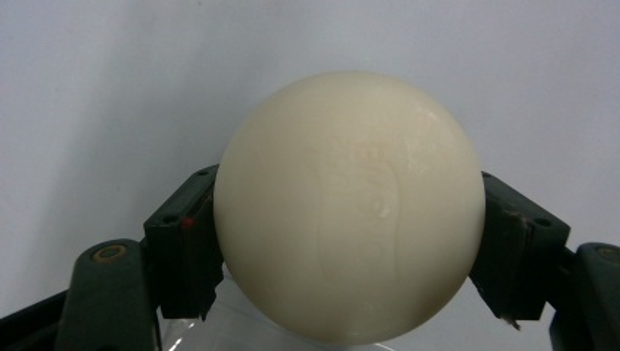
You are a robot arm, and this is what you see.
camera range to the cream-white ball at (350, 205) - 0.07 m
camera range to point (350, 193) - 0.07 m
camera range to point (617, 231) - 0.12 m
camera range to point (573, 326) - 0.06 m
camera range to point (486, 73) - 0.12 m
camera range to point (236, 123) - 0.13 m
